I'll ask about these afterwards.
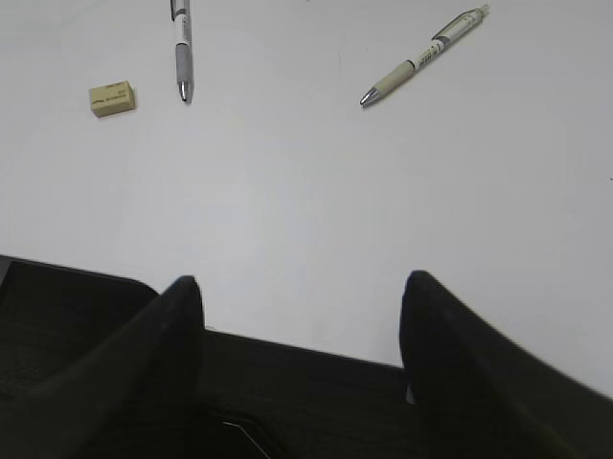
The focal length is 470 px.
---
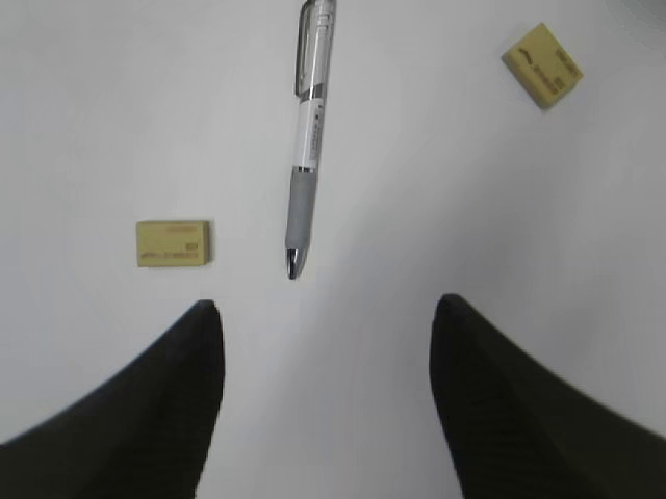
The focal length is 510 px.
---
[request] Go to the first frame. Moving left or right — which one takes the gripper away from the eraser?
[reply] right
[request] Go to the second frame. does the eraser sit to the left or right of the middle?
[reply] right
